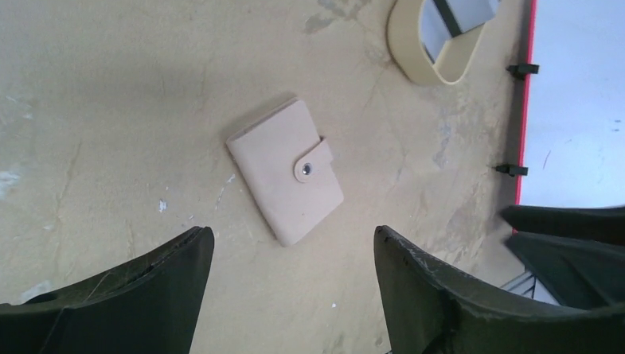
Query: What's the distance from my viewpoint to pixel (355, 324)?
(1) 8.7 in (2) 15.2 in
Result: (2) 15.2 in
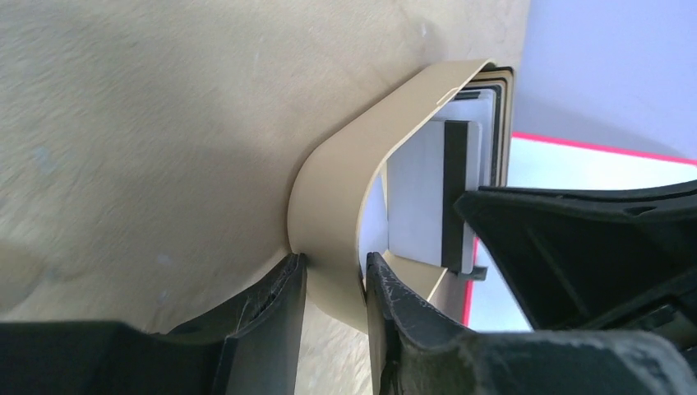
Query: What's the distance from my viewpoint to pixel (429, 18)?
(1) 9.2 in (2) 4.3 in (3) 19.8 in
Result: (1) 9.2 in
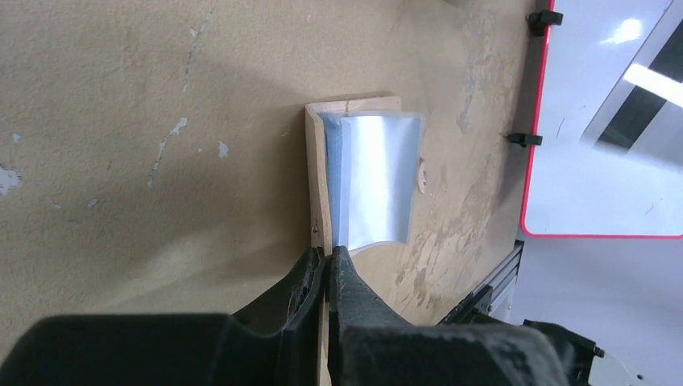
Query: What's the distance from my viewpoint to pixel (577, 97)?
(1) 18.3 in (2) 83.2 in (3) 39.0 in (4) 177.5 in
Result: (1) 18.3 in
